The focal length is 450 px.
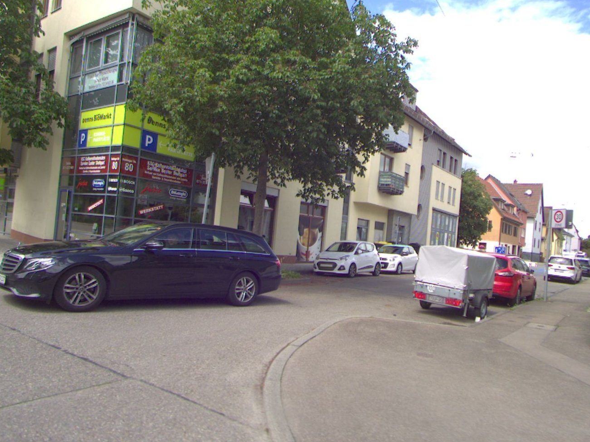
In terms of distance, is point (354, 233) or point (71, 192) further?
point (354, 233)

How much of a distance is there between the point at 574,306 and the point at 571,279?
15.1 metres

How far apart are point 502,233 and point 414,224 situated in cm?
2381

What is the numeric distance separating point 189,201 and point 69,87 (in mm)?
6061

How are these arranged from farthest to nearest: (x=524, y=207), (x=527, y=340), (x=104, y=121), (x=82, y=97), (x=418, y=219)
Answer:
(x=524, y=207) → (x=418, y=219) → (x=82, y=97) → (x=104, y=121) → (x=527, y=340)

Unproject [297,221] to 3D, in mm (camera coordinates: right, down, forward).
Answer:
(129, 39, 21209)

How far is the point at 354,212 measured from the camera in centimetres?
2824

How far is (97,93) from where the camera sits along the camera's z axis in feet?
51.7

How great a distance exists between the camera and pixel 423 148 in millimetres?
35524

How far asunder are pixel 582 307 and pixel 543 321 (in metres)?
4.69

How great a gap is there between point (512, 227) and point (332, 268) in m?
47.7

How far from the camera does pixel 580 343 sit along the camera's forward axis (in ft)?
24.4

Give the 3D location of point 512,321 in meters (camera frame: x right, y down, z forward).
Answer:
(4.74, 2.11, 9.43)

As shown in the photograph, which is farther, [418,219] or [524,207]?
[524,207]

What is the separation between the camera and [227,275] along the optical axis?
829cm

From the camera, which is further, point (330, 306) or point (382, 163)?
point (382, 163)

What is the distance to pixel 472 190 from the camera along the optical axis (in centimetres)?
4507

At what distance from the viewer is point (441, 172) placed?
1525 inches

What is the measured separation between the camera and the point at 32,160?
18023 mm

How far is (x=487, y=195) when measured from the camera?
158 feet

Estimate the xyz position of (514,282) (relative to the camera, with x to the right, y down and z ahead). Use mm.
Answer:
(6323, 1691, 12497)

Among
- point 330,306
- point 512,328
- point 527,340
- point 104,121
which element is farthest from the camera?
point 104,121

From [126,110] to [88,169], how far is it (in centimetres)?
825
